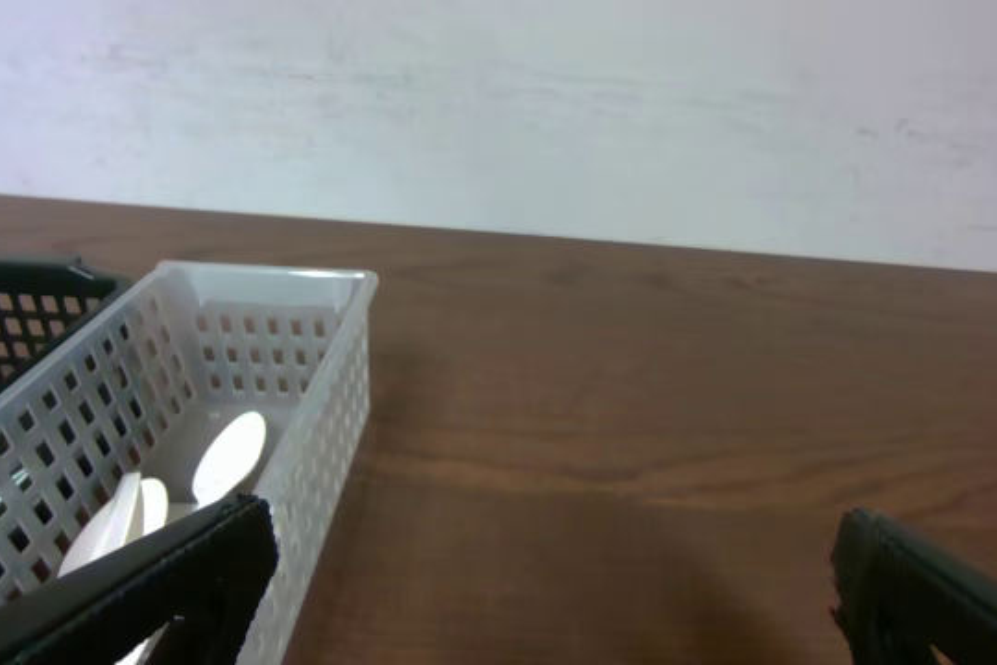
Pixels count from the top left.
camera depth of the black basket at (30,298) - 0.351 m
the white basket at (228,340) distance from viewpoint - 0.346 m
sideways move to the white basket at (228,340) - 0.188 m left
sideways offset of the black basket at (30,298) from fingertips - 0.308 m left
